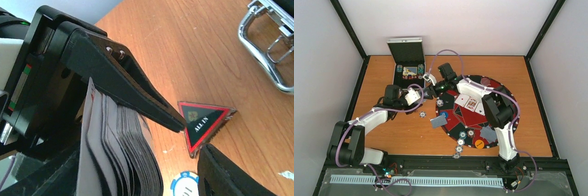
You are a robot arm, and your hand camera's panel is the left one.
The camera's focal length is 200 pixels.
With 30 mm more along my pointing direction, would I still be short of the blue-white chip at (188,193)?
yes
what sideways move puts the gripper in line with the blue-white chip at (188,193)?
It's 42 mm to the right.
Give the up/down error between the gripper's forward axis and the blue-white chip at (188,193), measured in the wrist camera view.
Shift 120 mm down to line up.
